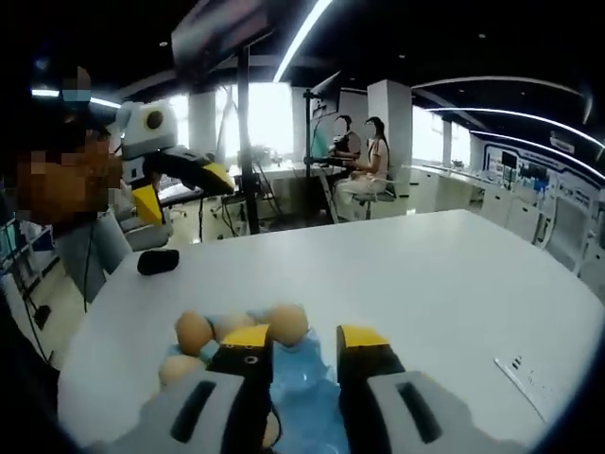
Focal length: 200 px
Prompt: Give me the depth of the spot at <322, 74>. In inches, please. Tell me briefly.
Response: The spot at <322, 74> is at a depth of 122.6 in.

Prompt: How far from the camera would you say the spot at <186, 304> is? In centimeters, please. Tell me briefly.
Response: The estimated depth of the spot at <186, 304> from the camera is 23.5 cm.

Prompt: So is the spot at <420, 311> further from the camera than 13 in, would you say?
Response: No.

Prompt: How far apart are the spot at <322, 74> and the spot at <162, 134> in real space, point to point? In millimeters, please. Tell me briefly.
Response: Measured point to point, the spot at <322, 74> and the spot at <162, 134> are 4341 mm apart.

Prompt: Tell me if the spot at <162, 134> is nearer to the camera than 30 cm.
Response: Yes.

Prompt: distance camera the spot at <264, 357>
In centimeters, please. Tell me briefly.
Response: The spot at <264, 357> has a depth from the camera of 7.5 cm.

